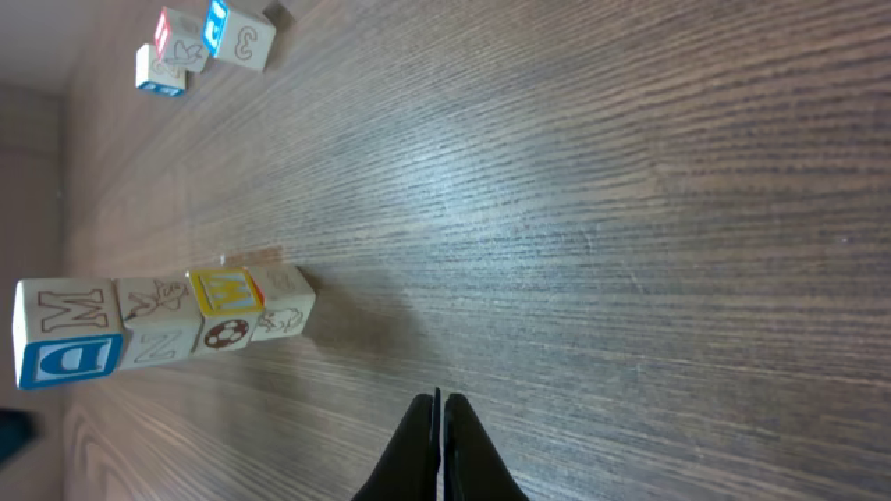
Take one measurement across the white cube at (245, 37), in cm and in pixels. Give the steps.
Physical size ~ 4.1 cm
Endpoints: (204, 24), (270, 46)
Size in the image = sqrt((270 - 204)**2 + (46 - 24)**2) = 70 px
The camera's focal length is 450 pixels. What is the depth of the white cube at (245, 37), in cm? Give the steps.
Distance = focal length * physical size / size in the image = 450 * 4.1 / 70 = 26.4 cm
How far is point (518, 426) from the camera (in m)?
0.161
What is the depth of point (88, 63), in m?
0.661
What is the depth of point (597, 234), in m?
0.141
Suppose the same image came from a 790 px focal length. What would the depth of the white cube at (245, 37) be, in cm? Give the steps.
Distance = focal length * physical size / size in the image = 790 * 4.1 / 70 = 46.3 cm
